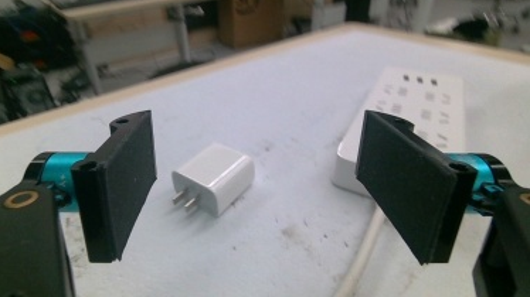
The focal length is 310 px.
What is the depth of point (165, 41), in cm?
195.5
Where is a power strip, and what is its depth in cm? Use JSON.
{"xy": [420, 96], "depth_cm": 31.4}
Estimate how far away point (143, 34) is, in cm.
185.4
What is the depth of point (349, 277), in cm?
17.9
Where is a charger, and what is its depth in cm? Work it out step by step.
Position in the image: (213, 178)
Endpoints: (184, 205), (238, 151)
Size in pixels = sqrt((238 - 184)^2 + (205 - 151)^2) = 76 px
True size: about 6.0 cm
Distance = focal length * true size / size in pixels = 310 * 6.0 / 76 = 24.5 cm
